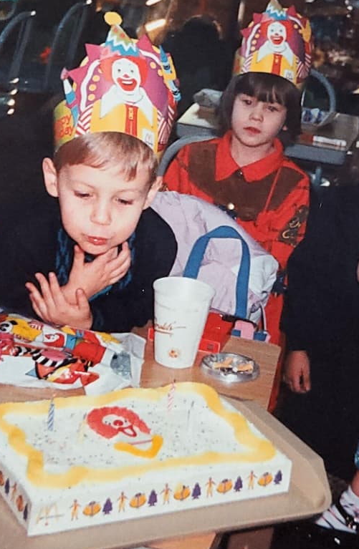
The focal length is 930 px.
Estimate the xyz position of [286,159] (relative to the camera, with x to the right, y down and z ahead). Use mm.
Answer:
(253, -272, 2182)

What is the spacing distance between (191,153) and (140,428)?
1142 millimetres

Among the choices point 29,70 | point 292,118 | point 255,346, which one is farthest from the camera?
point 292,118

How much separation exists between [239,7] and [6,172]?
36.7 inches

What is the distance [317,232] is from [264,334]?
34cm

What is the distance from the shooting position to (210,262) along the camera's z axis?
1.82m

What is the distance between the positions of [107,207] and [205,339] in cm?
29

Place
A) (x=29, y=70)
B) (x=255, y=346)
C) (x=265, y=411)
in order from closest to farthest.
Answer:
(x=265, y=411) → (x=255, y=346) → (x=29, y=70)

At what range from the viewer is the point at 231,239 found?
6.15 feet

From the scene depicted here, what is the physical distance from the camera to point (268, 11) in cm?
222

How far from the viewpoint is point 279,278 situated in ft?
6.59

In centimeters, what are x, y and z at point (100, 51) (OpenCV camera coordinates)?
(-12, -35, 144)

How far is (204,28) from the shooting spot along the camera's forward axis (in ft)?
7.52

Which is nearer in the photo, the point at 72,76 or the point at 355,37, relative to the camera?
the point at 72,76

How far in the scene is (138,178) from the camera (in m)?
1.49

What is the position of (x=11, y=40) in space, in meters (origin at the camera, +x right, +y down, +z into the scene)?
(-0.34, -0.48, 1.88)

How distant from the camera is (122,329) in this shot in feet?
5.10

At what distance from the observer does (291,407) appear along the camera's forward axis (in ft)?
6.47

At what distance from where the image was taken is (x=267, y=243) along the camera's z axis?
2.07 meters

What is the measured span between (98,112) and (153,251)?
314 millimetres

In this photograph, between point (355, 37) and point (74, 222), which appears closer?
point (74, 222)

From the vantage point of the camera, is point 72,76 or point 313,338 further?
point 313,338

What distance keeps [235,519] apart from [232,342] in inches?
18.5
